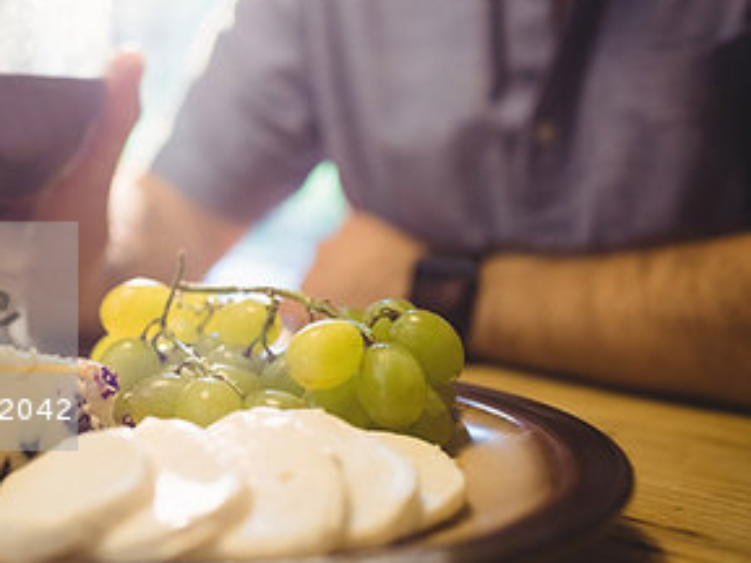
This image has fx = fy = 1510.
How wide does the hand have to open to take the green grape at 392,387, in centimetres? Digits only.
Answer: 2.3
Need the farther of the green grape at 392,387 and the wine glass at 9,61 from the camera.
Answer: wine glass
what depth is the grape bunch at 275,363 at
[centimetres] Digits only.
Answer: 55.5
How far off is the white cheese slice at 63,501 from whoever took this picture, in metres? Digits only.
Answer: 0.404
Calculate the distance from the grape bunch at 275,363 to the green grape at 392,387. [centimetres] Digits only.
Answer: 6.4
